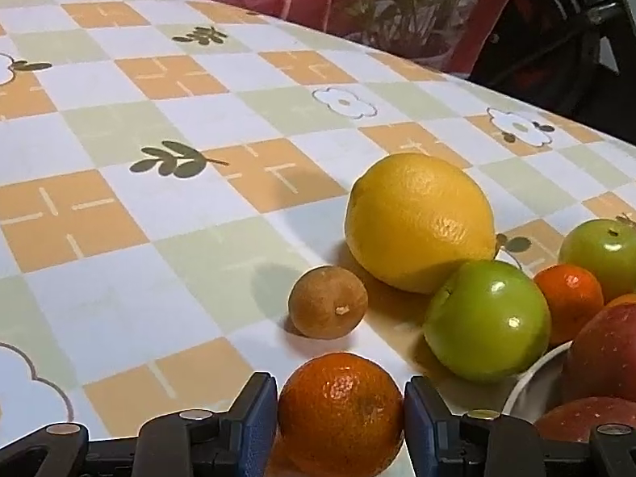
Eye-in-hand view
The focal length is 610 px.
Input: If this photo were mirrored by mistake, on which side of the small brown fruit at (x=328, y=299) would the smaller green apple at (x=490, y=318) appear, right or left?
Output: left
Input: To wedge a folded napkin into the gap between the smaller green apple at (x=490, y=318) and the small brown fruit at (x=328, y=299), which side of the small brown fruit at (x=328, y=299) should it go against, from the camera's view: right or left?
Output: right
